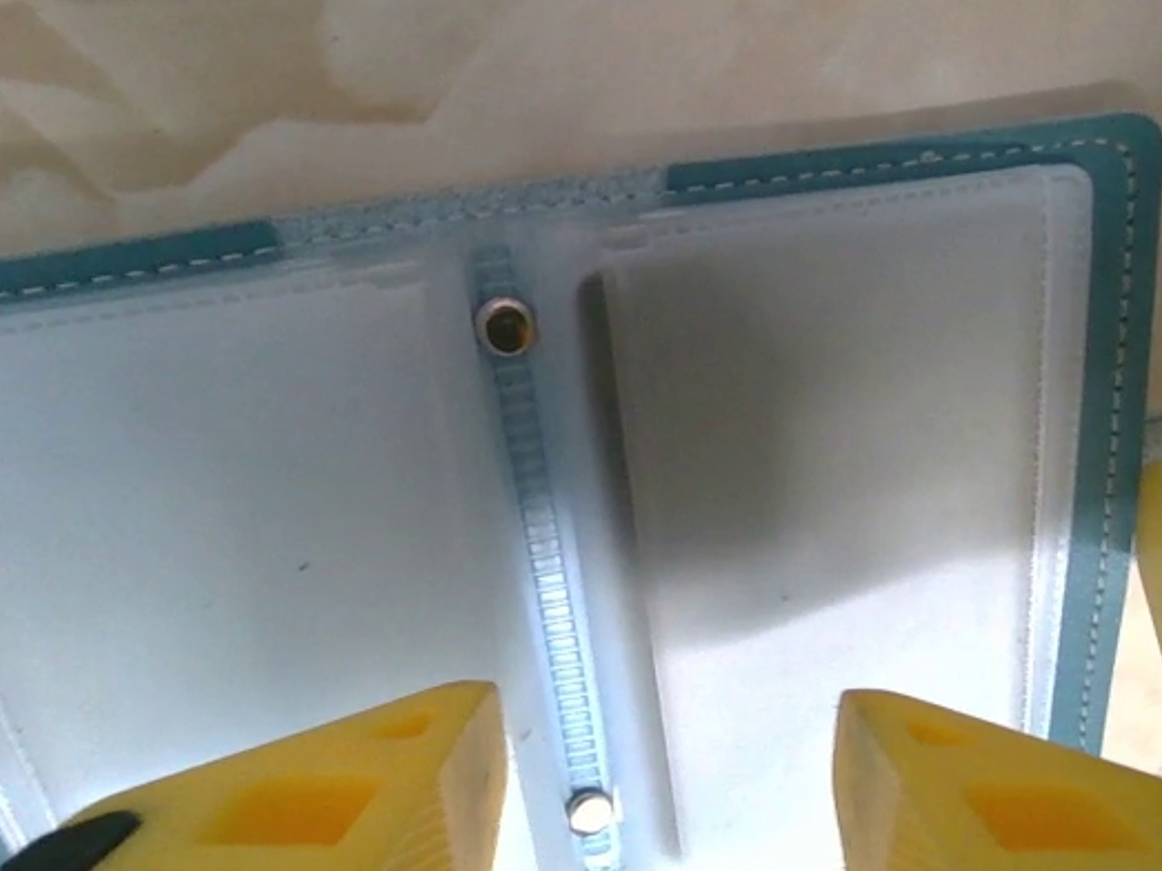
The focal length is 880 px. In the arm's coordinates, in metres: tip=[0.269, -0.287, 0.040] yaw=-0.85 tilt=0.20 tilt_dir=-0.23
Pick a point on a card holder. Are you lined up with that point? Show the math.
Card holder: at (803, 452)
Going straight down, the gripper lands at: (642, 618)
Offset right in the image ≈ 0.020 m
Offset up in the image ≈ 0.023 m
Image right, in the arm's axes = (cos(yaw), sin(yaw)) = (cos(-0.85), sin(-0.85)) = (0.660, -0.751)
Image up, in the arm's axes = (-sin(yaw), cos(yaw)) = (0.751, 0.660)
Move = offset right · image right + offset up · image up = 0.020 · (0.660, -0.751) + 0.023 · (0.751, 0.660) = (0.030, 0.000) m
New position = tip + move = (0.269, -0.287) + (0.030, 0.000) = (0.299, -0.287) m
Distance to move = √(0.030² + 0.000²) = 0.030 m
Lined up (within 0.02 m)? 0.030 ≥ 0.02, so no
